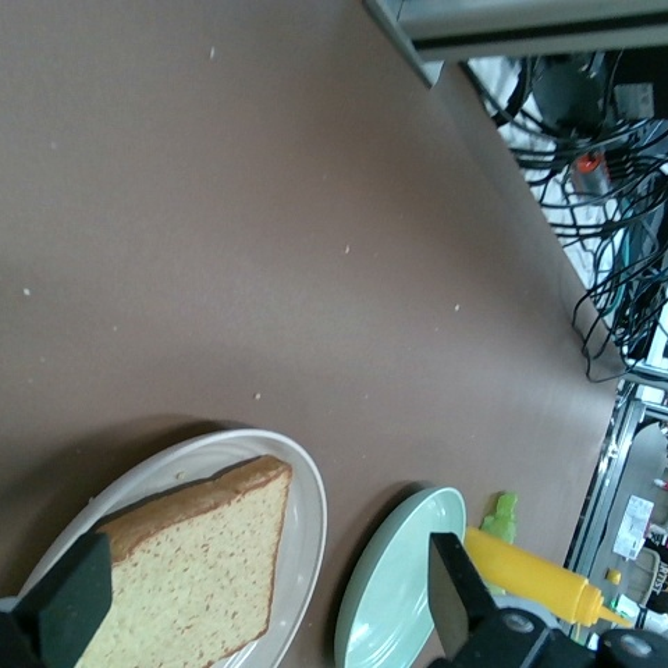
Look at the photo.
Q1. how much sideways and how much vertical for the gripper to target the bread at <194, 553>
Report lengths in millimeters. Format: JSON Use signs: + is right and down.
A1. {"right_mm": -43, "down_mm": 48}

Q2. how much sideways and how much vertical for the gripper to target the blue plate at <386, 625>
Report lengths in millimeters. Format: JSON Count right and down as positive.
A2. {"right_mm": 86, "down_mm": 239}

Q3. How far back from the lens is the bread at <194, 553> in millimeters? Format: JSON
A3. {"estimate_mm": 258}

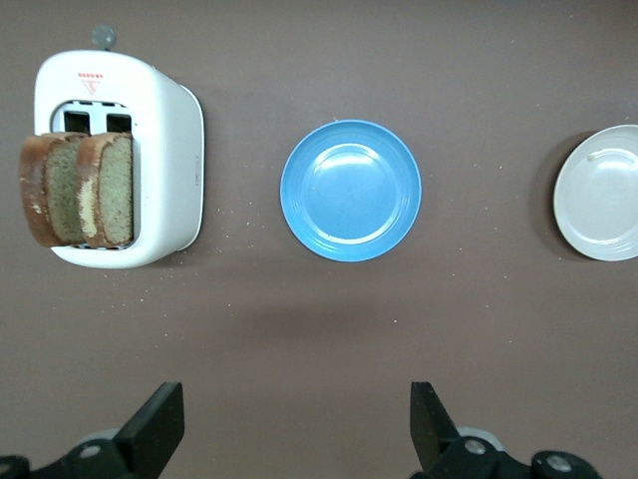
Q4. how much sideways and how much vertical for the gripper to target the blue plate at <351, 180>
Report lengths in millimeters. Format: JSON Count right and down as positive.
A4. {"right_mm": 51, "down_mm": -119}

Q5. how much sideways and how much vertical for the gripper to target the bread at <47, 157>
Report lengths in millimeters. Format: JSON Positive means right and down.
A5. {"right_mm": -224, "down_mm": -121}

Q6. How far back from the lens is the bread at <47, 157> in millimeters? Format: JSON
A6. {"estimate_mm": 326}

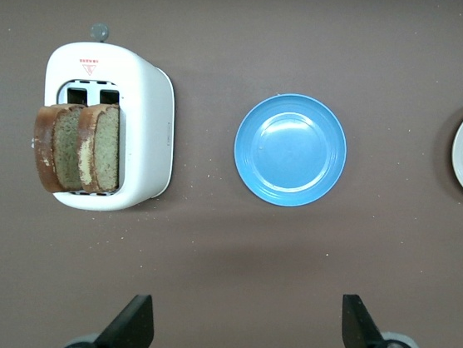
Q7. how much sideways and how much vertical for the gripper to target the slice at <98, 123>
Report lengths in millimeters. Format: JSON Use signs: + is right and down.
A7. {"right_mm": -182, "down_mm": -107}

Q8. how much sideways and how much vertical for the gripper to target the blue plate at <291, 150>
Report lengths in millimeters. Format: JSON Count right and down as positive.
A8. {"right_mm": 50, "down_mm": -78}

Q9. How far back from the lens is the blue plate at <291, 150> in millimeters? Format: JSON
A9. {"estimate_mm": 588}

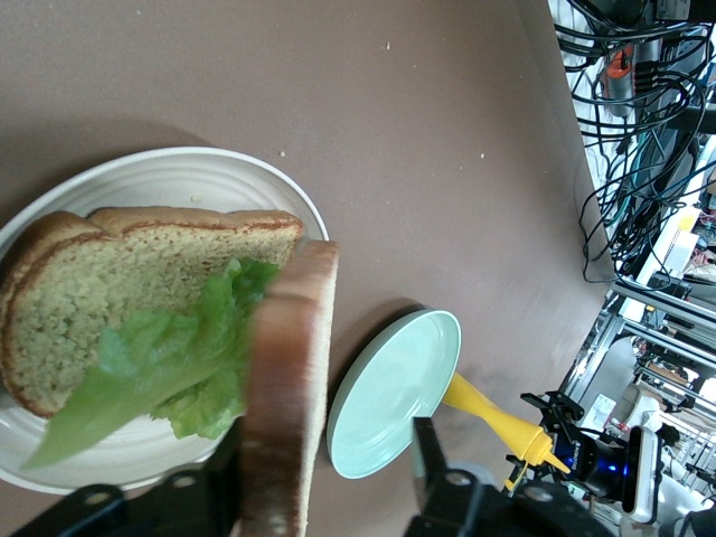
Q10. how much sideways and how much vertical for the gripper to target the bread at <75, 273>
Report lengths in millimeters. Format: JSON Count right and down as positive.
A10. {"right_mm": -110, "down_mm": -61}

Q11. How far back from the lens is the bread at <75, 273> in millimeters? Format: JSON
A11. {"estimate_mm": 181}

